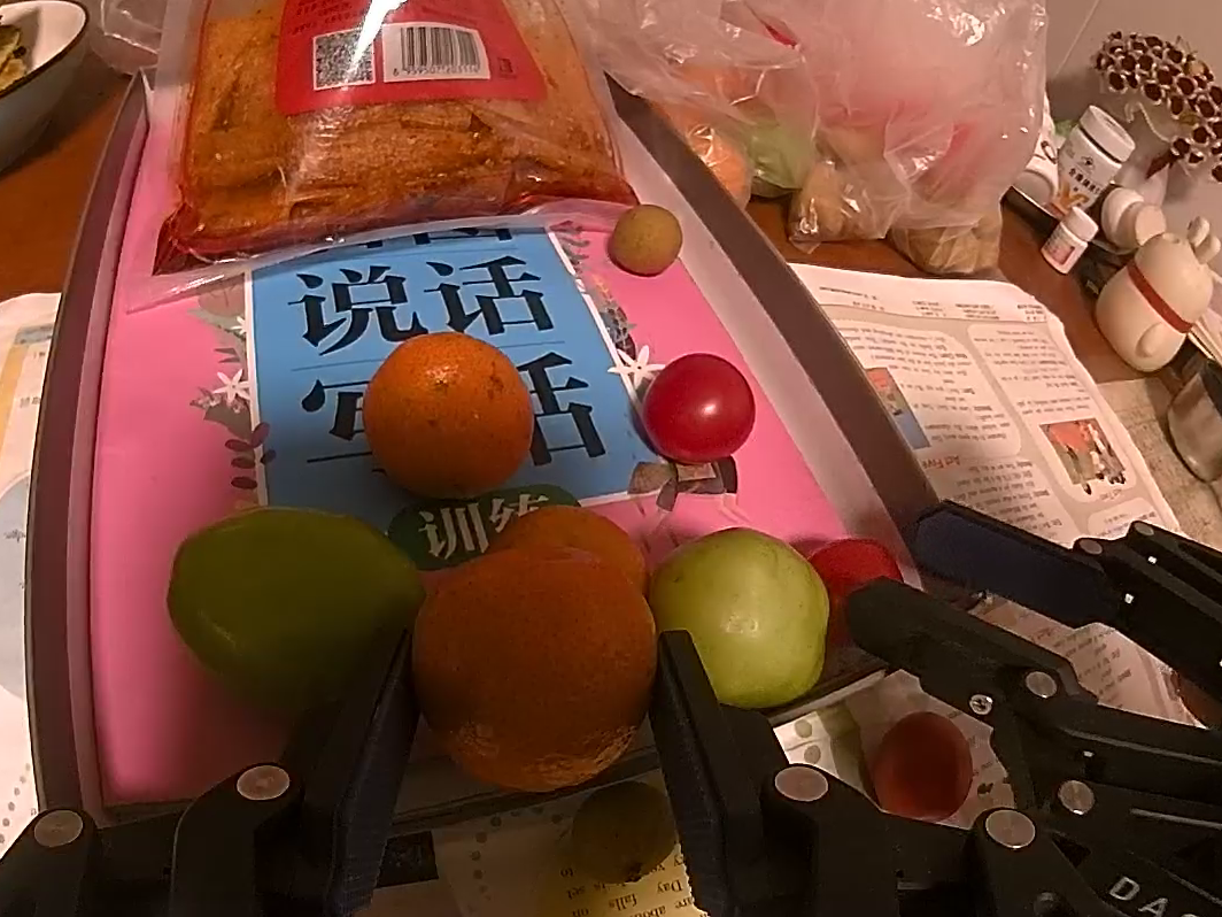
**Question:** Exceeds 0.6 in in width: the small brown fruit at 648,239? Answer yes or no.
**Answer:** Yes.

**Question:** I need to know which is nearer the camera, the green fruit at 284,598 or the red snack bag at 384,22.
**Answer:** green fruit

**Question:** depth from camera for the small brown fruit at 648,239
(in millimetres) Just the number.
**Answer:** 245

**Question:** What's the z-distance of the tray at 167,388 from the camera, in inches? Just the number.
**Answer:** 7.3

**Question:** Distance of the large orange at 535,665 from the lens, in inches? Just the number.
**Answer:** 4.0

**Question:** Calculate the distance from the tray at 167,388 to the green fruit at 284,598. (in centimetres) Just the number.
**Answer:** 10.0

